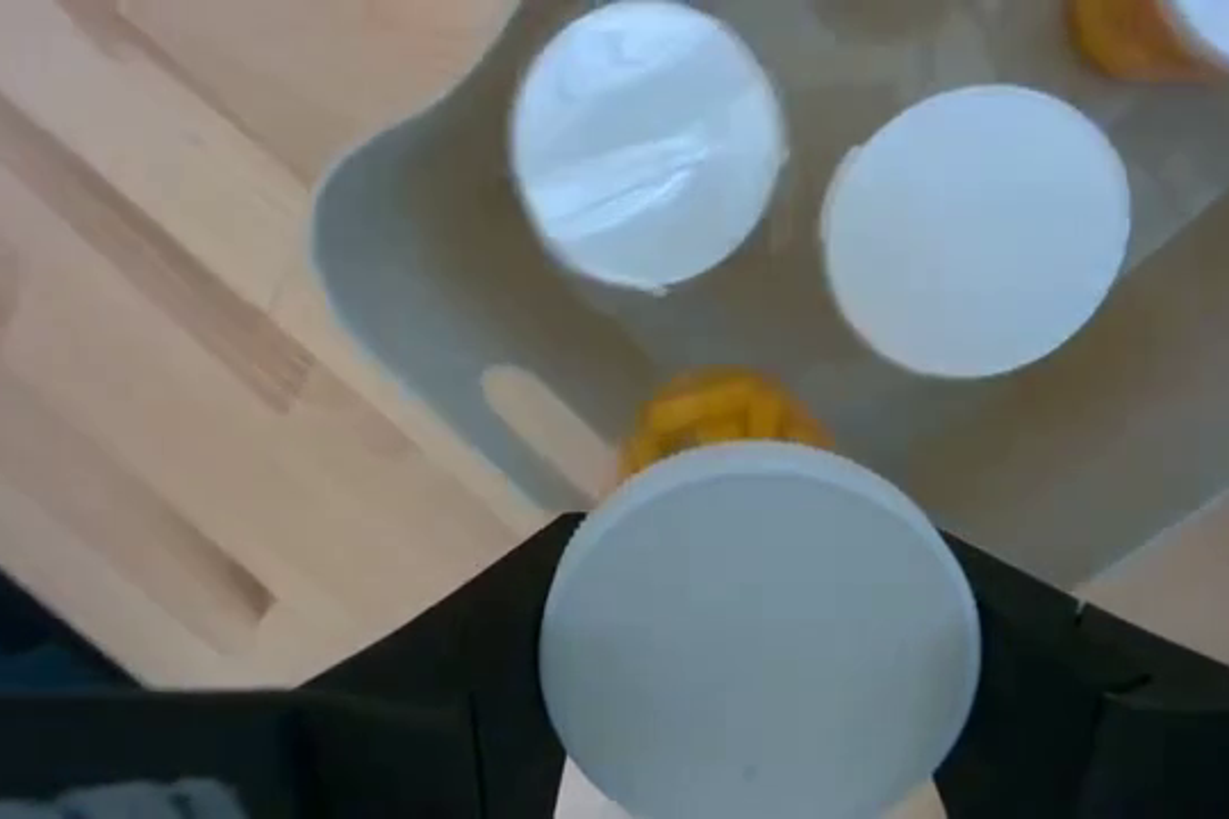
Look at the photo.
Question: As seen in the photo, which lies farther from the camera: the larger white cap near (761, 644) or the round white cap near (975, 219)?
Answer: The round white cap.

Question: For my lab report, what is the width of the round white cap near (975, 219)?
Answer: 1.8 in.

